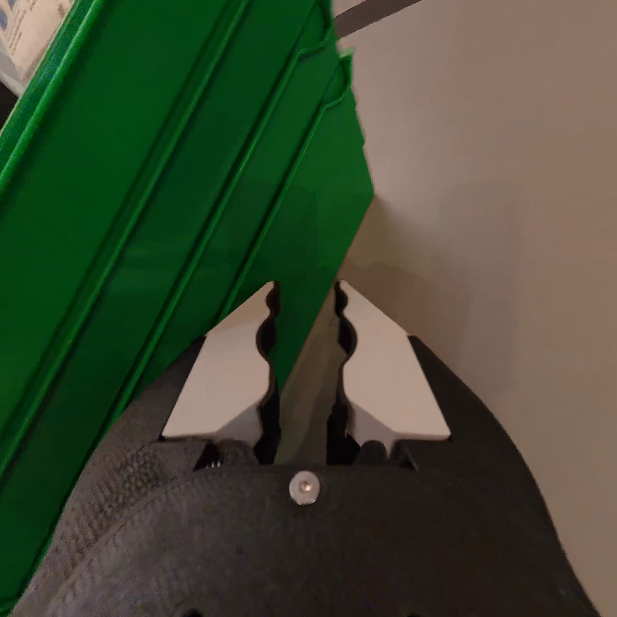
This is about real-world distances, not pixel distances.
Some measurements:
Next, the distance between pixel [445, 261] and pixel [436, 341]. A rough figure will do. Spell it out. Six centimetres.
How far into the scene is pixel [436, 341], counting from the camera? A rough figure will do. Spell it out. Seventeen centimetres.
Range to pixel [1, 149]? A rough figure will do. Spell it out. Eight centimetres.
How far does pixel [505, 26] sit from pixel [520, 113]? A rough figure will do. Spell it out. Nine centimetres.
Estimate the distance from the camera to pixel [520, 113]. A rough figure will do. Spell it out. Nineteen centimetres.
Depth reading at pixel [471, 334]? A rough figure will do. Spell it out. Sixteen centimetres.
